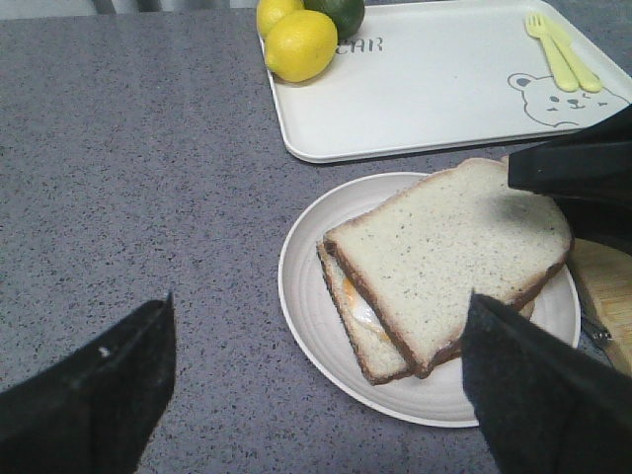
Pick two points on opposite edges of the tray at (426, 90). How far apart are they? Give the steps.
Actual size ≈ 37.3 cm
Opposite edges: (273, 93), (605, 54)
Size in pixels = sqrt((605 - 273)^2 + (93 - 54)^2) = 334 px
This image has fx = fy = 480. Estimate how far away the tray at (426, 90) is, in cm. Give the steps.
Depth = focal length * actual size / size in pixels = 480 * 37.3 / 334 = 53.6 cm
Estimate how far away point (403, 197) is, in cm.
34.3
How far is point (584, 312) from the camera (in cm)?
33.4
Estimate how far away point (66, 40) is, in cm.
56.2
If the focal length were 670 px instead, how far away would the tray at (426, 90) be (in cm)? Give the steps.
Depth = focal length * actual size / size in pixels = 670 * 37.3 / 334 = 74.8 cm
